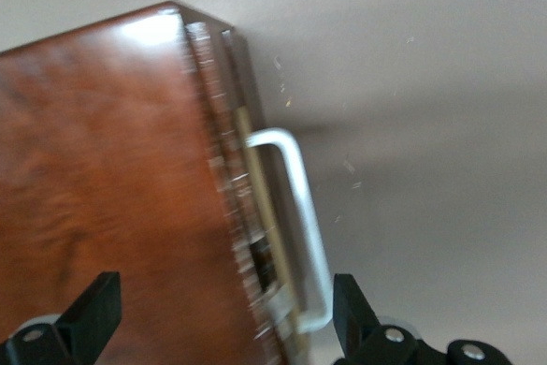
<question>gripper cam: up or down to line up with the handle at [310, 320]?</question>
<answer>Needs to go down.</answer>
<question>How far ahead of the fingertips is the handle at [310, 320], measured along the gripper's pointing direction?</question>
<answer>Around 12.0 centimetres to go.</answer>
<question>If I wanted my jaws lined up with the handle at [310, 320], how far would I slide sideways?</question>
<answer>About 5.9 centimetres right, I think.</answer>
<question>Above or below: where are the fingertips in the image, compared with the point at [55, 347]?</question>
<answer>The fingertips appear above the point at [55, 347] in the image.</answer>
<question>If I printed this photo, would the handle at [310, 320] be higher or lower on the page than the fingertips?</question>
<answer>In the photo, the handle at [310, 320] appears lower than the fingertips.</answer>
